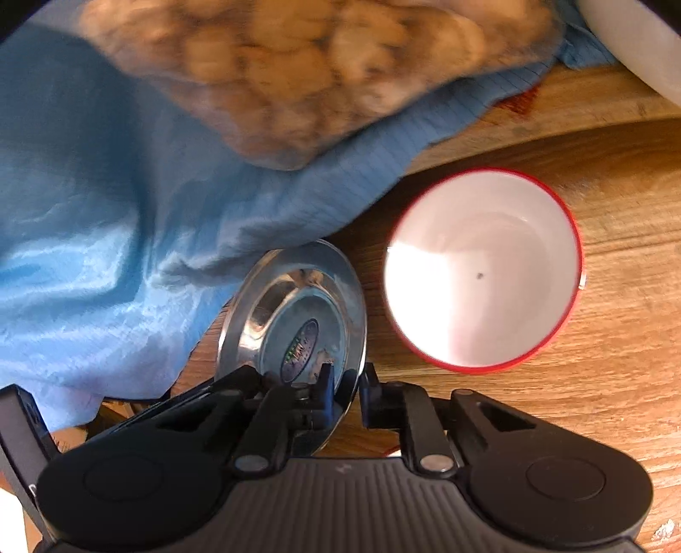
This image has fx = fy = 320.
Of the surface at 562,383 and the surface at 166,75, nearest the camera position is the surface at 166,75.
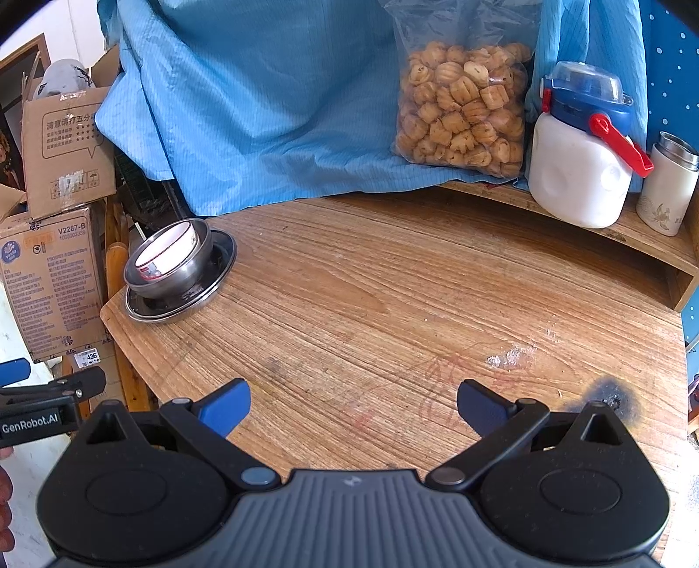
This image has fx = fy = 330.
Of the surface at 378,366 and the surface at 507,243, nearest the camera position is the surface at 378,366.
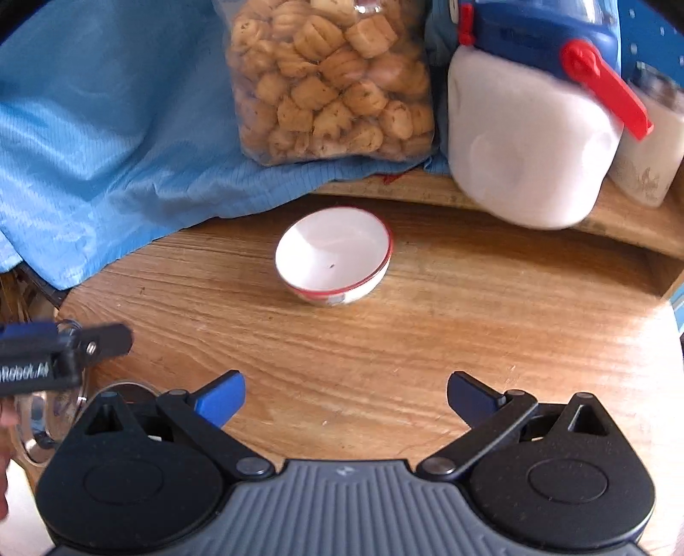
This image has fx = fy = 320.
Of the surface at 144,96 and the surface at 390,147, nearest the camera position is the surface at 390,147.
